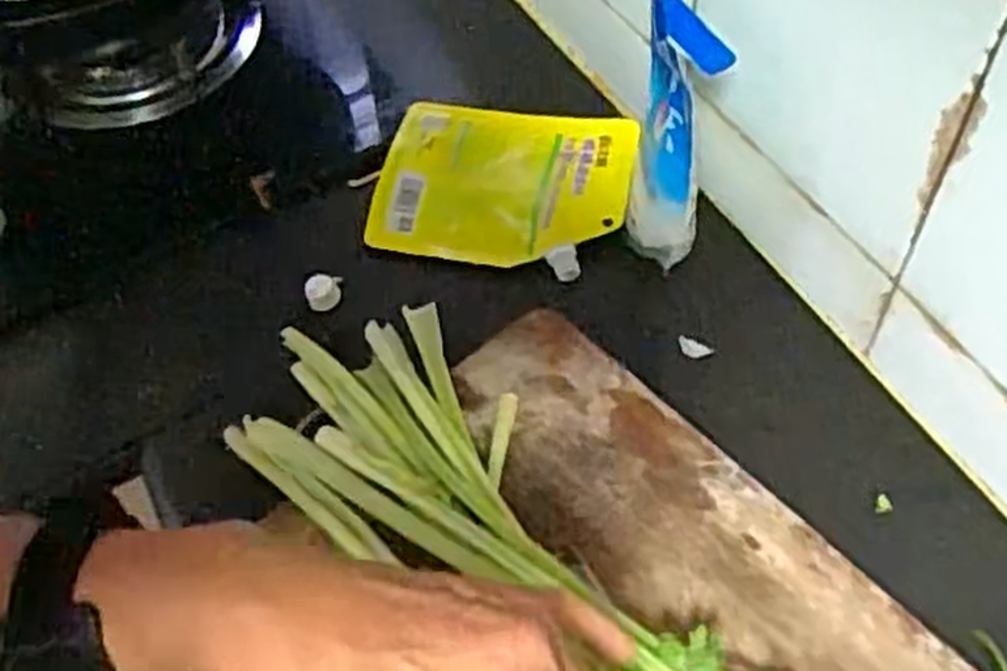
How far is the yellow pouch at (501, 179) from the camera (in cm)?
72.0
